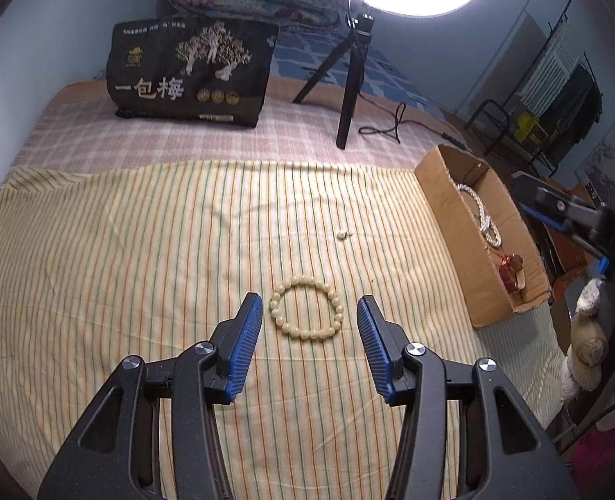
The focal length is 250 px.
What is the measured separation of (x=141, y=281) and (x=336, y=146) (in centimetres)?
30.2

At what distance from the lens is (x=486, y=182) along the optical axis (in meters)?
0.369

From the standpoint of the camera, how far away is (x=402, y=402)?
2.57 inches

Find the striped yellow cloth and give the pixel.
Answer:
(142,244)

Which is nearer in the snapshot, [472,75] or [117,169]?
[117,169]

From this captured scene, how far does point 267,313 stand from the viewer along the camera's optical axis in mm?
202

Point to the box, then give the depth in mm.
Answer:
[446, 232], 295 mm

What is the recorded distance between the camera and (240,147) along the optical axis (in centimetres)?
28.5

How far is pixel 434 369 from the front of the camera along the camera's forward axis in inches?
2.58

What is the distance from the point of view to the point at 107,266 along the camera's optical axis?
0.171m

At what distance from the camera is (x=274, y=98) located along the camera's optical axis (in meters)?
0.368

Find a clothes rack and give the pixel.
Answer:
(552, 88)

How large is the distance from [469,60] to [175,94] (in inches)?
83.59

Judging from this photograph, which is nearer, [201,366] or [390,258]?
[201,366]

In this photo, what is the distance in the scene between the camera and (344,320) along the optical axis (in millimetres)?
215

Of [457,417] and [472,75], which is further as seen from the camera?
[472,75]

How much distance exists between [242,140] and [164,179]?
0.114m

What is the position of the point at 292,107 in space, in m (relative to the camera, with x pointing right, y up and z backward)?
(-0.024, 0.231, -0.366)

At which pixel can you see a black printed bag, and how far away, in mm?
[192, 67], 227 mm

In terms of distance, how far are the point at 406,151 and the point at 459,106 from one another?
1.985 meters

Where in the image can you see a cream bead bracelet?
(306, 308)

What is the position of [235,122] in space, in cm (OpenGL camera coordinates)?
(-9.8, 17.1, -30.0)

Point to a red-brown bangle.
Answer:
[510, 264]
